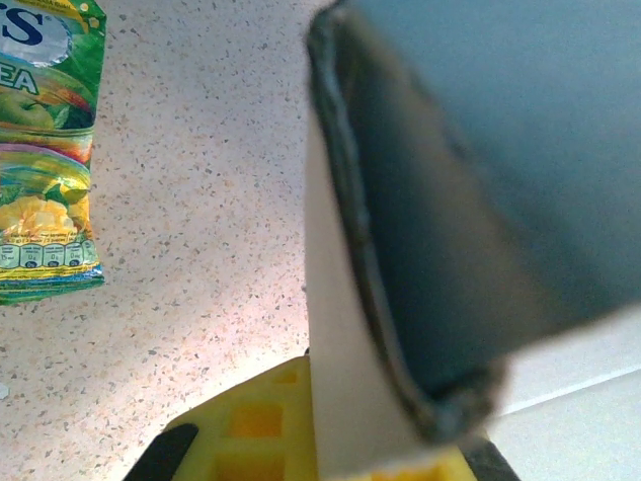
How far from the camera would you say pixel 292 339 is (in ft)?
1.022

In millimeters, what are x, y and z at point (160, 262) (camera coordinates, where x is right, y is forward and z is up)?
(-100, 246, -14)

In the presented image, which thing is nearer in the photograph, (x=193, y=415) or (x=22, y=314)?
(x=193, y=415)

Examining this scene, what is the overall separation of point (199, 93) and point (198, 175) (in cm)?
5.8

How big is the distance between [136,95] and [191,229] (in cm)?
9.0

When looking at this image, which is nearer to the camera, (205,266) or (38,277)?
(38,277)

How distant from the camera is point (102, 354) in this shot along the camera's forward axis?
219 mm

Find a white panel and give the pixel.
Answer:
(349,383)

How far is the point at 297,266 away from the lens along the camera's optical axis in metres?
0.322

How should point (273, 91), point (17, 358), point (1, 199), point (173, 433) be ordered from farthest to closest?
point (273, 91) > point (17, 358) > point (1, 199) > point (173, 433)

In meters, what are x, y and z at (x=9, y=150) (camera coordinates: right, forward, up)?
(-0.133, 0.167, 0.039)

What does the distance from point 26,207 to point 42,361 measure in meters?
0.084

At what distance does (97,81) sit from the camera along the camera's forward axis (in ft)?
0.666

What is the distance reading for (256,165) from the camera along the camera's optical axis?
30.1 cm

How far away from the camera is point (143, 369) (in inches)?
9.19

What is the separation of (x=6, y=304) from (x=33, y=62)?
114 millimetres

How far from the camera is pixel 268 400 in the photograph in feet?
0.236

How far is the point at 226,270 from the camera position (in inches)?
10.88
